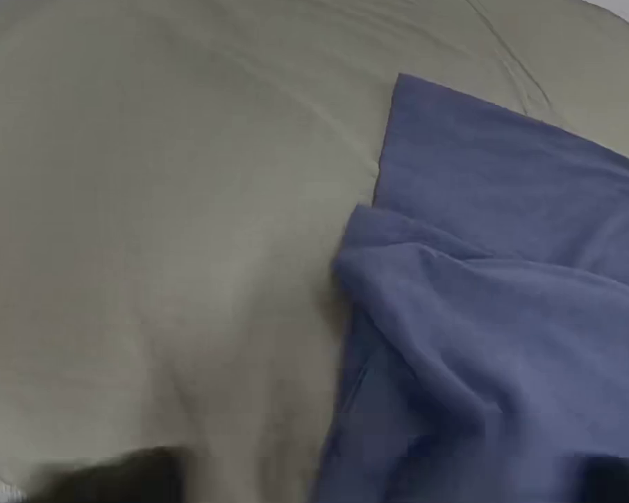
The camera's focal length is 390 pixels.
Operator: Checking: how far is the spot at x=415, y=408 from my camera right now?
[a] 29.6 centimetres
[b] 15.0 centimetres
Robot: b
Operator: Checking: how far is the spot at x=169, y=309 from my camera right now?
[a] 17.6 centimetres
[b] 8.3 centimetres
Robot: a
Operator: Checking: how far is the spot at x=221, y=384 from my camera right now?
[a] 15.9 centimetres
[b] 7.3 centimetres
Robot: a
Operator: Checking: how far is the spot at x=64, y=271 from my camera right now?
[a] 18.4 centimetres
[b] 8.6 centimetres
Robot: a
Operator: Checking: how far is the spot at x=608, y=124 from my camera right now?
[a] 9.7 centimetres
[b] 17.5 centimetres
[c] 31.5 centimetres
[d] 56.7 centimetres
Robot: c
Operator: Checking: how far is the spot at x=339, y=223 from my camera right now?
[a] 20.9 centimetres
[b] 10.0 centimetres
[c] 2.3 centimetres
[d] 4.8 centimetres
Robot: a
